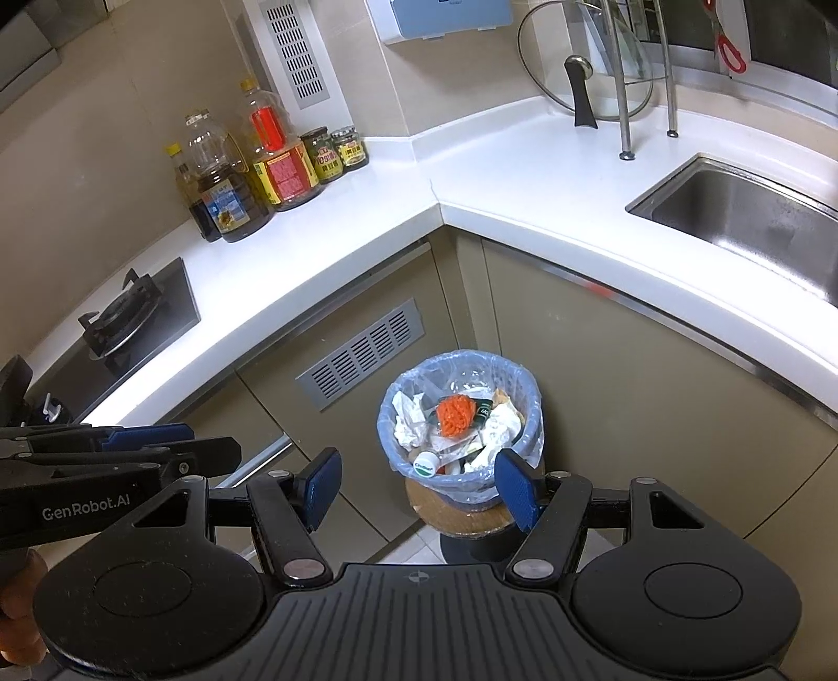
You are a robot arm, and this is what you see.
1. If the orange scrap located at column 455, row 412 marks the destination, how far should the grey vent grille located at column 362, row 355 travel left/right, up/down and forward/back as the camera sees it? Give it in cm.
13.3 to the right / 7.7 down / 6.2 back
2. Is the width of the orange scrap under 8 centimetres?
yep
